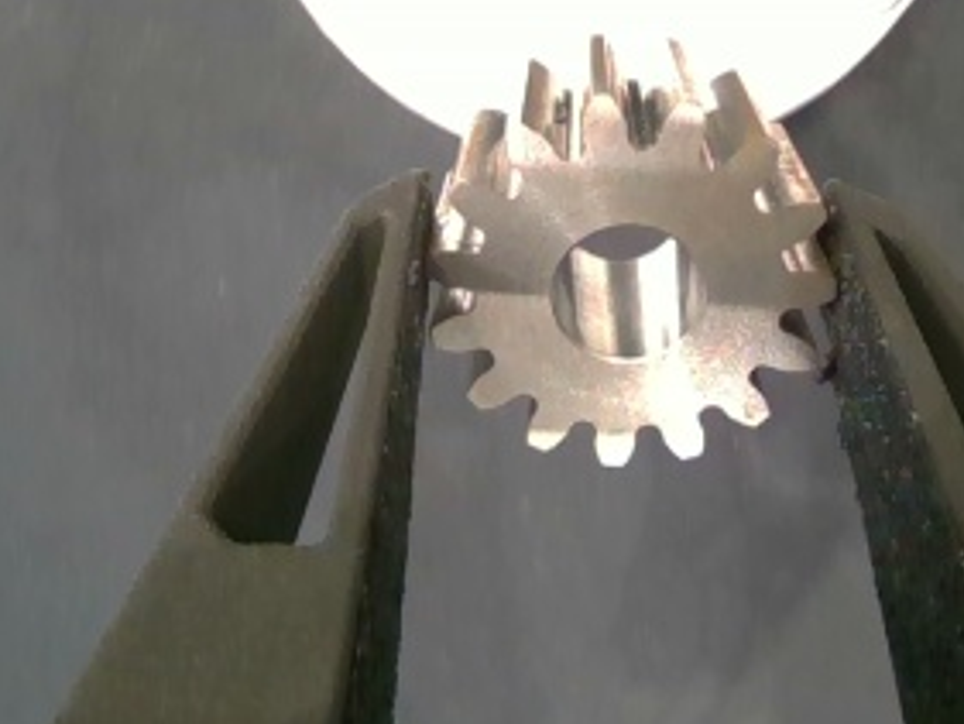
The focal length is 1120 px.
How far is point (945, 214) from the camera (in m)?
0.233
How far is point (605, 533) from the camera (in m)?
0.254
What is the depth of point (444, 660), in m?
0.263
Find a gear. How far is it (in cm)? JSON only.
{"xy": [632, 214], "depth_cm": 11.0}
